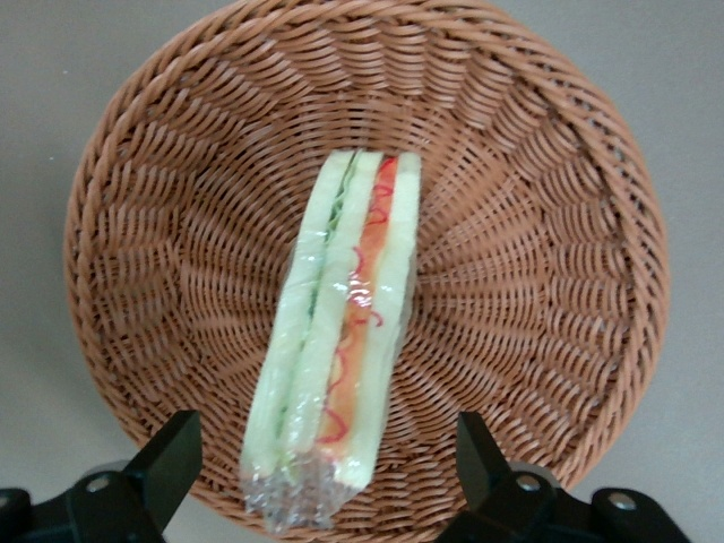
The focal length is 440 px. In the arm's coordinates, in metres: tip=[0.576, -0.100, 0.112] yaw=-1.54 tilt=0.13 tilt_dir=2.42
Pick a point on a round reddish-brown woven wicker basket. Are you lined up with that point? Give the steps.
Round reddish-brown woven wicker basket: at (541, 294)
Going straight down, the gripper lands at: (332, 417)
Offset right in the image ~ 0.103 m
Offset up in the image ~ 0.019 m
Image right, in the arm's axes = (cos(yaw), sin(yaw)) = (cos(-1.54), sin(-1.54)) = (0.031, -1.000)
Image up, in the arm's axes = (-sin(yaw), cos(yaw)) = (1.000, 0.031)
Move = offset right * image right + offset up * image up = 0.103 * (0.031, -1.000) + 0.019 * (1.000, 0.031) = (0.022, -0.102) m
Goal = tip + move = (0.576, -0.100) + (0.022, -0.102) = (0.598, -0.202) m
Length of the move = sqrt(0.022**2 + (-0.102)**2) = 0.104 m
Lined up (within 0.02 m)? 0.104 >= 0.02, so no
